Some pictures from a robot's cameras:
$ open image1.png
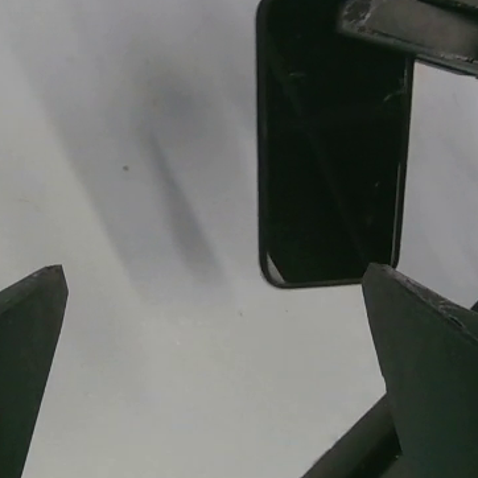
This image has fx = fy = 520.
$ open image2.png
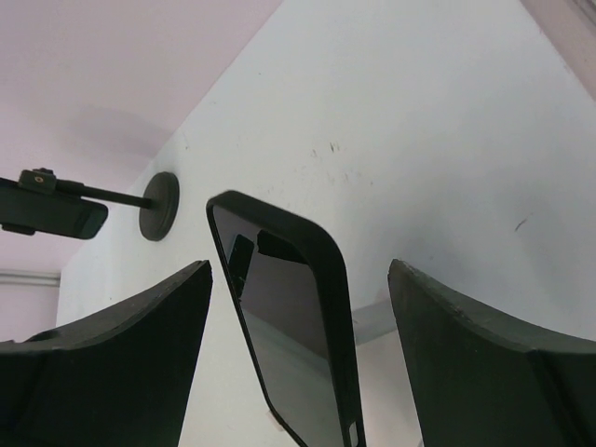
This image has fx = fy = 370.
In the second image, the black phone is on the left.
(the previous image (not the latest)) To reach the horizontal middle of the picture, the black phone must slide left.
